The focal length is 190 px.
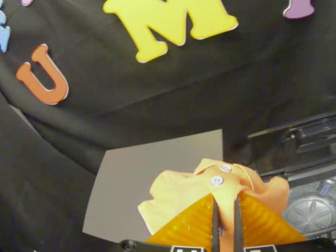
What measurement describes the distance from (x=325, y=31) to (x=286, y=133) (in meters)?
0.516

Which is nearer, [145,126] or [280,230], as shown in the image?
[280,230]

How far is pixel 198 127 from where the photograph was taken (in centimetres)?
92.2

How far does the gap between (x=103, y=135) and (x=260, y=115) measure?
2.616 ft

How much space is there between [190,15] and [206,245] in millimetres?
585

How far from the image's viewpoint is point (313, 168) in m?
0.427

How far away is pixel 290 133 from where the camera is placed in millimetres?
355

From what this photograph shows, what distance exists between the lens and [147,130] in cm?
94.0

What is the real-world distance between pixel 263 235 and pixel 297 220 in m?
0.542

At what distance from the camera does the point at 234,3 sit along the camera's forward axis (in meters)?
0.425

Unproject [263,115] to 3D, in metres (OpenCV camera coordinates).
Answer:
(0.446, -0.059, 0.834)

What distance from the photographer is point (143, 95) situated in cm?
75.9

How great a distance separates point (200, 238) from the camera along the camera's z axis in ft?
0.279

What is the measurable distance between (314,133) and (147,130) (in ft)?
2.391

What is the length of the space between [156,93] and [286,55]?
20.61 inches

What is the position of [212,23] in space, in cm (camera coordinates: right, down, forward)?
(11.0, -35.0, 48.7)

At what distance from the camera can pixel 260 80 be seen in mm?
672

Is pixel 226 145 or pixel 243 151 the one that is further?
pixel 243 151

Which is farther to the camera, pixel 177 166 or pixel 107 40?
pixel 107 40

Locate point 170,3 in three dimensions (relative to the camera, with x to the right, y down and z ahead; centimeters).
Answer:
(-2.7, -38.9, 44.2)

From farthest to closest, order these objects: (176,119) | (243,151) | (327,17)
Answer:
(243,151) → (176,119) → (327,17)

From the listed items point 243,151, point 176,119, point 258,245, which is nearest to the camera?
point 258,245

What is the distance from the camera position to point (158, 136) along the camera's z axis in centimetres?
97.8
